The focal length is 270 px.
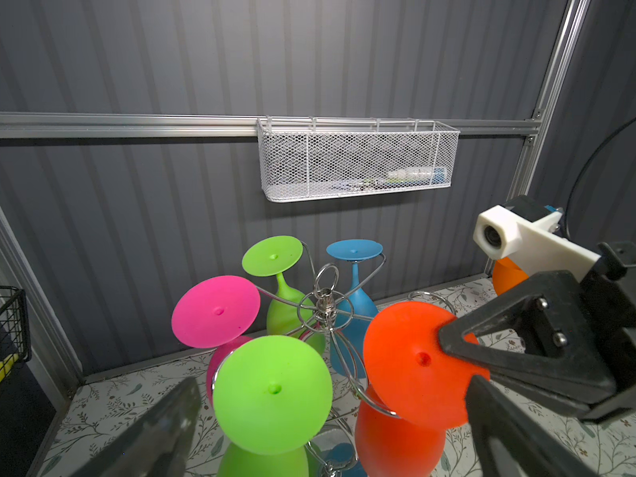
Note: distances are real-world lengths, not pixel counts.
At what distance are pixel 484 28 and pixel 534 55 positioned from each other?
18.7 centimetres

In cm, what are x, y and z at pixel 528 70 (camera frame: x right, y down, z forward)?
(53.8, -40.3, 65.5)

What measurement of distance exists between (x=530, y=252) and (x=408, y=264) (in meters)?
0.615

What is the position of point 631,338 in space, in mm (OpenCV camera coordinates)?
(144, 43, 115)

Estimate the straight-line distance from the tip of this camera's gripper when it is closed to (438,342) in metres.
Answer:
0.109

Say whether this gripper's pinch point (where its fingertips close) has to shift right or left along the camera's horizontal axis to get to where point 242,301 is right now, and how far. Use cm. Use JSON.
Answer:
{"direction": "left", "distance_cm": 7.5}

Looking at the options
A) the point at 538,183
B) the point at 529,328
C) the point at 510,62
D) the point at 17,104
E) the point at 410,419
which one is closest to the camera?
the point at 410,419

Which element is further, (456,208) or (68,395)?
(456,208)

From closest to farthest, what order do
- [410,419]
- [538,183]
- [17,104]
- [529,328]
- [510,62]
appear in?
[410,419] < [529,328] < [17,104] < [510,62] < [538,183]

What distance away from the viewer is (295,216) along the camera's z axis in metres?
0.622

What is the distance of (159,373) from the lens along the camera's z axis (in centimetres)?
58.8

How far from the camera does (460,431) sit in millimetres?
468

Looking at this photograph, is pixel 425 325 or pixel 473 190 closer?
pixel 425 325

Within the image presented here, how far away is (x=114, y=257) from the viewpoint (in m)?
0.536

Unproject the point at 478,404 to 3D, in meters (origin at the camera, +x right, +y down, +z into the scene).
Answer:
(0.052, 0.050, 0.084)

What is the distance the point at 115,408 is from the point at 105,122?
477 millimetres

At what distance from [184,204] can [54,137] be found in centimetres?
19.2

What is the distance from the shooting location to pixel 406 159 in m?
0.542

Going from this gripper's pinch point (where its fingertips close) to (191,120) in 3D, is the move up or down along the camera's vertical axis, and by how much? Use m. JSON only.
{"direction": "up", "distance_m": 0.237}

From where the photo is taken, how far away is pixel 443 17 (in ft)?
1.770

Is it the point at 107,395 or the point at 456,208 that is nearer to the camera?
the point at 107,395

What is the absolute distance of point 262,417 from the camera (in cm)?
16.0

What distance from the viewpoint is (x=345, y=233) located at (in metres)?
0.683

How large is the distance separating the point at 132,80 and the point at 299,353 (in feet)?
1.589

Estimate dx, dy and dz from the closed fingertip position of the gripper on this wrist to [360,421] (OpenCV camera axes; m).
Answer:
(0.035, 0.103, 0.145)

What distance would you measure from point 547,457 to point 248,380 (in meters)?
0.159

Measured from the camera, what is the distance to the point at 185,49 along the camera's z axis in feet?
1.456
